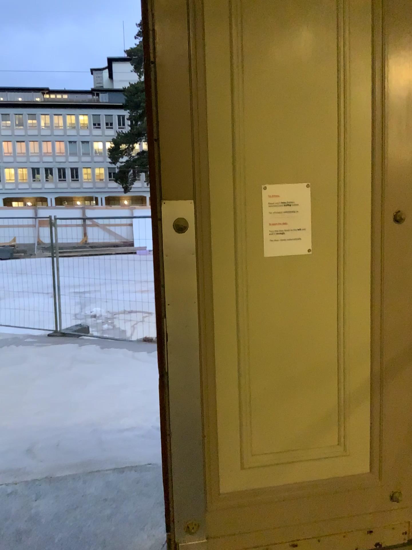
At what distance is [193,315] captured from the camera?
1846mm

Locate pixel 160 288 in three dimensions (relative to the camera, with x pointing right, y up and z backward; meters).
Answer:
(-0.18, -0.08, -1.84)

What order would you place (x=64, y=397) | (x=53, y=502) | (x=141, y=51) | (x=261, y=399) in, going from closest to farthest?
(x=141, y=51)
(x=261, y=399)
(x=53, y=502)
(x=64, y=397)

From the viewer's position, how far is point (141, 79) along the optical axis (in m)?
1.85

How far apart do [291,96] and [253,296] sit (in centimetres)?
83

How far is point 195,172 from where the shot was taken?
180 centimetres

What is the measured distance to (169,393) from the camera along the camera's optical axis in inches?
72.6

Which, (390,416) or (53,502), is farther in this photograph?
(53,502)

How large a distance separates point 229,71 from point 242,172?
1.29 feet

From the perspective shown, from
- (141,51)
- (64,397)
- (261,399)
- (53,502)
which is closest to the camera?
(141,51)

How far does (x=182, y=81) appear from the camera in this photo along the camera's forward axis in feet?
5.76

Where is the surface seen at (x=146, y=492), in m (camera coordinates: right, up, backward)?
(-0.32, -1.22, -2.50)

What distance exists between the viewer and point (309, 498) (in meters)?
2.03

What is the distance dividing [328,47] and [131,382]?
3.52 metres

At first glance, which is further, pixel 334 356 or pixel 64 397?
pixel 64 397

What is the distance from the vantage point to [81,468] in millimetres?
2797

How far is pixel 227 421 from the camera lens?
75.6 inches

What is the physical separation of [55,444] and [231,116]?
2544 millimetres

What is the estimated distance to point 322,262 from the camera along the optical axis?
1.94 m

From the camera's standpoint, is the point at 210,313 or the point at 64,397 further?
the point at 64,397

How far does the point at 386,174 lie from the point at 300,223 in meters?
0.42

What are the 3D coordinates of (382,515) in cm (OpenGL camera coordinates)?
(81, -113, -209)

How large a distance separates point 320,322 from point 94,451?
1.90 meters
